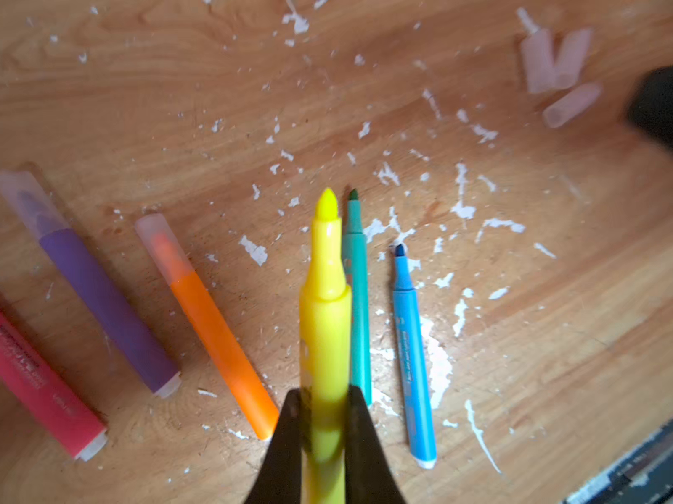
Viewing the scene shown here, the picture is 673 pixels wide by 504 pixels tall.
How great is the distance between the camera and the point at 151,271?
15.2 cm

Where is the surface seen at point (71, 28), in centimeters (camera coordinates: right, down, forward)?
(-15.1, -11.9, 14.6)

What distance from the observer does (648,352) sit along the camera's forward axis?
22.8cm

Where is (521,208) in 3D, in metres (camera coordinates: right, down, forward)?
(0.129, -0.029, 0.209)

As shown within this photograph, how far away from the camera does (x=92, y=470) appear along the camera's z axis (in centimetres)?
14.3

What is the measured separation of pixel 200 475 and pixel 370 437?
5.67 inches

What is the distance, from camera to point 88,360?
14.4 centimetres

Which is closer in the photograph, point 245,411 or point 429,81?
point 245,411

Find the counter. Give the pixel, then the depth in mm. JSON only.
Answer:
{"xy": [171, 86], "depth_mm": 158}

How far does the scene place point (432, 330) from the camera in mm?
190

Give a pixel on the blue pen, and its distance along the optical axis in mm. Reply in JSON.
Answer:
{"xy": [411, 348], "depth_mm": 174}

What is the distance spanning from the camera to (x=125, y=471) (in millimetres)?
147

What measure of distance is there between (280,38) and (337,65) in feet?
0.130

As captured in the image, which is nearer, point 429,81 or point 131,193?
point 131,193

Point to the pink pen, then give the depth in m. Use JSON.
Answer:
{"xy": [9, 348], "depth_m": 0.129}

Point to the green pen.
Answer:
(358, 305)

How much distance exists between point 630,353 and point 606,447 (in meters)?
0.064

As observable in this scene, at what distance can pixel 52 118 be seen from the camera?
143mm

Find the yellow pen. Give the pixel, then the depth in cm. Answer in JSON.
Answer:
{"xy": [325, 271], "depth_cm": 6.1}

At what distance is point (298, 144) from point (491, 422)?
210 millimetres

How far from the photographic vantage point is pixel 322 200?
0.062 m
